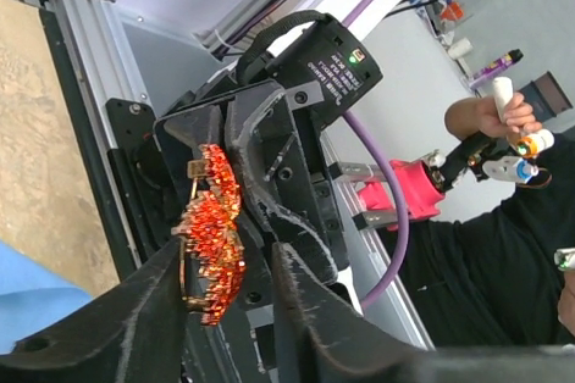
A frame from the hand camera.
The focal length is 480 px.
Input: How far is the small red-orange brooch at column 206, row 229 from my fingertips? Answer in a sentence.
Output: The small red-orange brooch at column 206, row 229 sits 31 millimeters from the gripper's fingertips.
